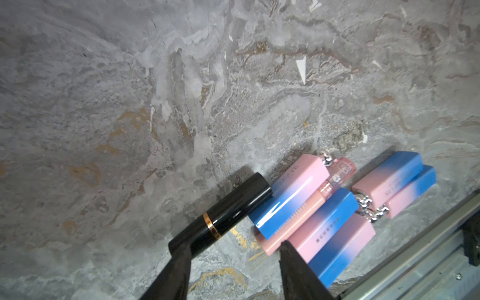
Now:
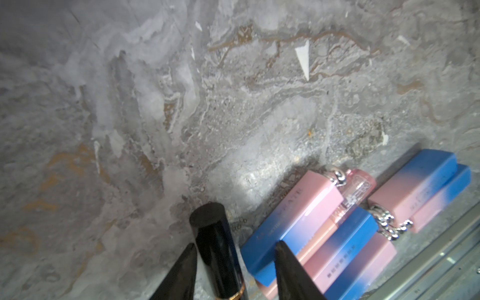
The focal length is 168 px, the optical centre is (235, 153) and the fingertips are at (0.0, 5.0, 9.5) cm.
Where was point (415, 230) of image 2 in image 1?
[391, 215]
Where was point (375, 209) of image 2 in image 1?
[357, 194]
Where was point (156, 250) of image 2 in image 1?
[181, 200]
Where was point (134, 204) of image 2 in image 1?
[171, 159]
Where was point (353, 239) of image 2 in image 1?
[337, 213]
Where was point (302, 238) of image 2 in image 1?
[295, 203]
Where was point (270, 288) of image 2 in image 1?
[270, 243]
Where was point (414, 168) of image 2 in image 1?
[389, 164]
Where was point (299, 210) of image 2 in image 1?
[294, 180]
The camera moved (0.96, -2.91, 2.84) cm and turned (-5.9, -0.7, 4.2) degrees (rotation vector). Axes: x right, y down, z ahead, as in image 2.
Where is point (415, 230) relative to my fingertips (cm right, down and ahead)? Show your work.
Match in image 1: (391, 215)
Lens distortion: small
Corrected for the turn = (391, 215) rotated by (5.9, 0.7, -4.2) degrees = (394, 185)
Parallax in y = 185 - 230 = -45 px
Pixels from centre = 185 - 153 = 32 px
Depth = (focal length * move down - pixels from centre * move ahead) / parallax = (168 * (-2.91) - 32 * 2.84) / (-45) = (-488.88 - 90.88) / (-45) = -579.76 / (-45) = 12.9 cm
Right of the camera: about 13.9 cm
Down from the camera: about 5.5 cm
From the fingertips = (right, down, depth) - fingertips = (13.9, 5.5, 12.9) - (0.0, 5.0, 9.5) = (13.9, 0.5, 3.4) cm
Between the fingers? no
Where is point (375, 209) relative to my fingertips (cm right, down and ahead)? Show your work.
Match in image 1: (357, 194)
Lens distortion: small
Corrected for the turn = (357, 194) rotated by (5.9, 0.7, -4.2) degrees = (360, 167)
Parallax in y = 167 - 209 = -42 px
Pixels from centre = 167 - 153 = 14 px
Depth = (focal length * move down - pixels from centre * move ahead) / parallax = (168 * (-2.91) - 14 * 2.84) / (-42) = (-488.88 - 39.76) / (-42) = -528.64 / (-42) = 12.6 cm
Right of the camera: about 10.5 cm
Down from the camera: about 4.0 cm
From the fingertips = (right, down, depth) - fingertips = (10.5, 4.0, 12.6) - (0.0, 5.0, 9.5) = (10.5, -1.0, 3.1) cm
Between the fingers? no
